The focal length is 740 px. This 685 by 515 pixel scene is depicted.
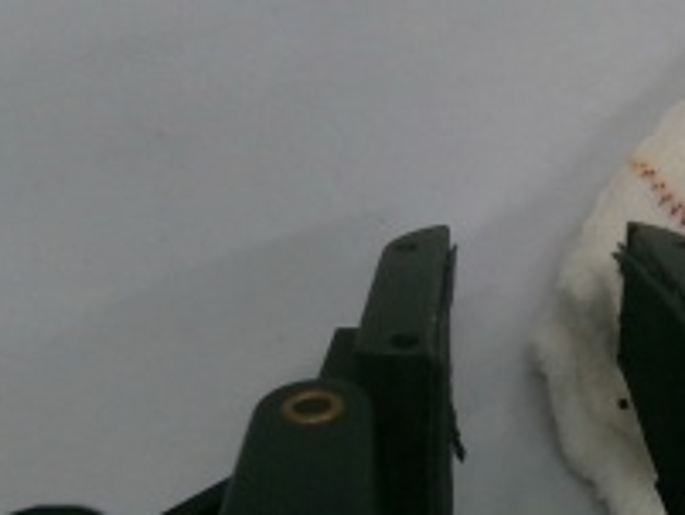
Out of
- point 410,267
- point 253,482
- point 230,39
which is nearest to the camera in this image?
point 253,482

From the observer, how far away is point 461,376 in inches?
4.67

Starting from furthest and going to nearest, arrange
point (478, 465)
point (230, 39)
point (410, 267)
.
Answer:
point (230, 39) > point (478, 465) > point (410, 267)

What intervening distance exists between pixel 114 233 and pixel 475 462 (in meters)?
0.067

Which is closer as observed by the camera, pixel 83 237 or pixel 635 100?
pixel 83 237

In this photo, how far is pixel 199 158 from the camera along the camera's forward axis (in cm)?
13.2

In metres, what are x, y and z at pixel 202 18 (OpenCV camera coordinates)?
(-0.026, -0.045, 0.145)

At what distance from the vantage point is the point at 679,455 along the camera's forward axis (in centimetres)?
7.4

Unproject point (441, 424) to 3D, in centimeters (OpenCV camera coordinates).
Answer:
(1.1, 1.8, 7.8)

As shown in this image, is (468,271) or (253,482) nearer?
(253,482)

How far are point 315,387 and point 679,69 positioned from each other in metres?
0.122

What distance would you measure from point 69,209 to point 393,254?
59 millimetres

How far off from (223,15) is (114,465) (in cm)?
8.4

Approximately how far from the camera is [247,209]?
129 millimetres

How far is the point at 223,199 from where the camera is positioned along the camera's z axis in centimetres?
12.9

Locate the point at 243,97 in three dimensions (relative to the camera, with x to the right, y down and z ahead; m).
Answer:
(-0.017, -0.029, 0.138)

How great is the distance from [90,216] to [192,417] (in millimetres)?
37

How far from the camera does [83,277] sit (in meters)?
0.121

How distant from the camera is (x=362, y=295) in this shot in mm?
124

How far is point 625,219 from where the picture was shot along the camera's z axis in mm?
105

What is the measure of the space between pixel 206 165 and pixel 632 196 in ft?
0.234

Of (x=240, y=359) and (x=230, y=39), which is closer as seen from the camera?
(x=240, y=359)

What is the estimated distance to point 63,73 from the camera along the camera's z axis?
13.7 centimetres
